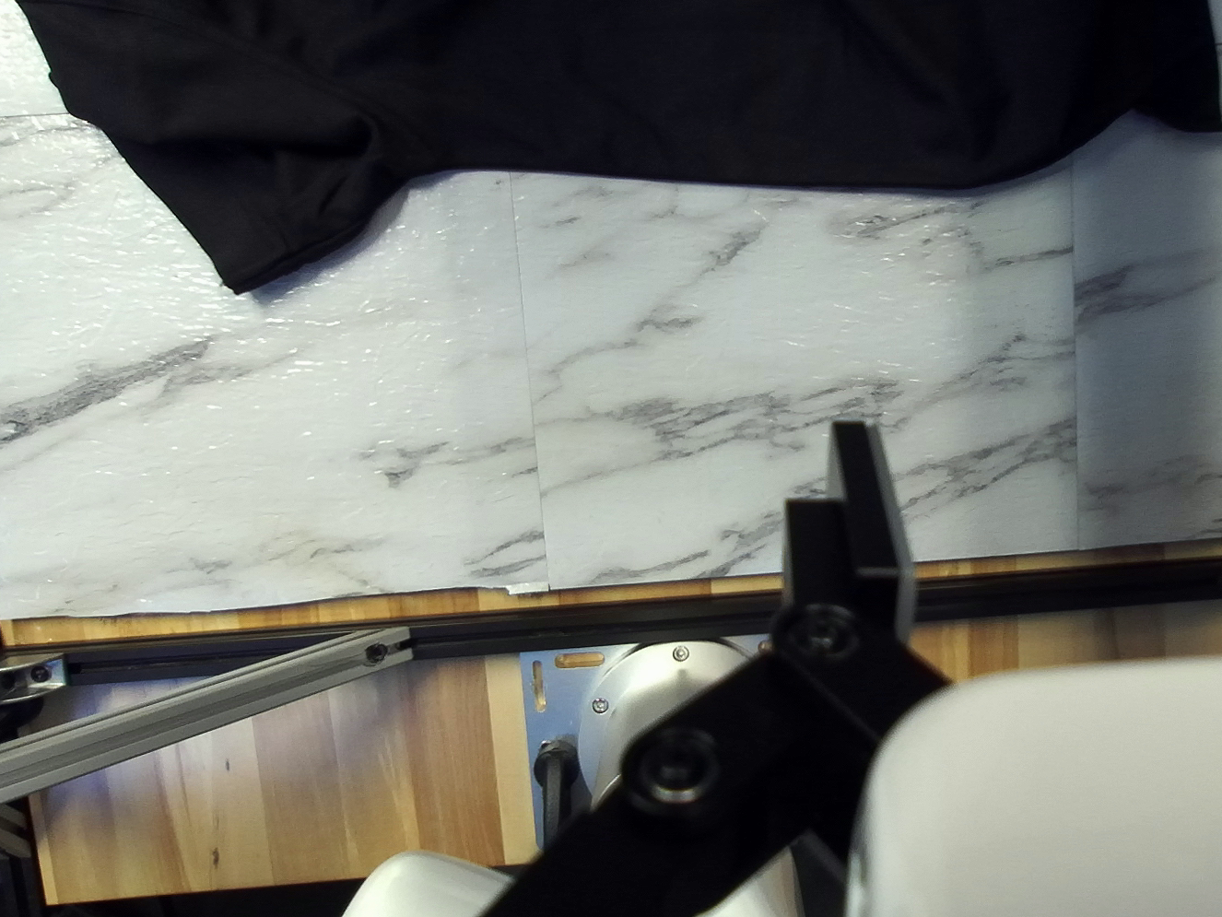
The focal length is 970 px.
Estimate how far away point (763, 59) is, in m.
0.520
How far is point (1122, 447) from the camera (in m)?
0.563
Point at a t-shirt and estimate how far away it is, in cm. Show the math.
Pixel: (672, 51)
Edges: (66, 106), (1218, 106)
Size in pixels = 1218 - 66 = 1152 px
Real size: about 60.3 cm
Depth = focal length * real size / size in pixels = 970 * 60.3 / 1152 = 50.8 cm
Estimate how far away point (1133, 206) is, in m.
0.541
